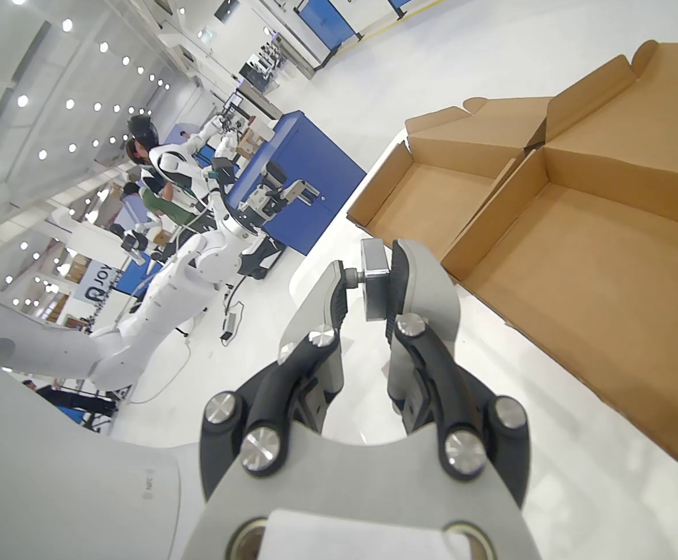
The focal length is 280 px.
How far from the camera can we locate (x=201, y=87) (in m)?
5.774

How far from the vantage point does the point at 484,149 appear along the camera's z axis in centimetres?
42.8

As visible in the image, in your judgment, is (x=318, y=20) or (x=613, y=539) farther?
(x=318, y=20)

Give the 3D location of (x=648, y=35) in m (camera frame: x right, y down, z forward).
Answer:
(1.415, -1.114, 0.961)

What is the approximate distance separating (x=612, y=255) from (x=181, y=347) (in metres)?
3.929

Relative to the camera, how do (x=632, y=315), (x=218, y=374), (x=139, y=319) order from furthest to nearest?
(x=218, y=374) → (x=139, y=319) → (x=632, y=315)

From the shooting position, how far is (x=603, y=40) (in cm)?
112.7

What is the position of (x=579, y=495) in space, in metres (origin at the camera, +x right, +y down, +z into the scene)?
(0.226, 0.204, 0.241)

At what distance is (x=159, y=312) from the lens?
598mm

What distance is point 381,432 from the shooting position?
42.1cm

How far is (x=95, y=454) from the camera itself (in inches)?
13.68

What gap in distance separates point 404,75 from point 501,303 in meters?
3.119

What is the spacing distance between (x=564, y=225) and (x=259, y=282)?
2767 millimetres

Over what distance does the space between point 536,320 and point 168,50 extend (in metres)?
7.975

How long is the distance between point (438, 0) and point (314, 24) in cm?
299.0

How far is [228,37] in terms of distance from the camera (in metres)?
5.393

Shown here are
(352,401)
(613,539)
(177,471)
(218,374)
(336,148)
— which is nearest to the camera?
(613,539)

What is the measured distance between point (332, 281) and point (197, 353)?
3.393 m

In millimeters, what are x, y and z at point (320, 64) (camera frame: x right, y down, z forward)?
(-361, -4460, 5360)

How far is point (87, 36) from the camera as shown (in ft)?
13.086

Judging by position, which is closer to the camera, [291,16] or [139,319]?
[139,319]

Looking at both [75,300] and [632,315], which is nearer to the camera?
[632,315]

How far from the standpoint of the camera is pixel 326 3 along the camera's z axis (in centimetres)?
428.5
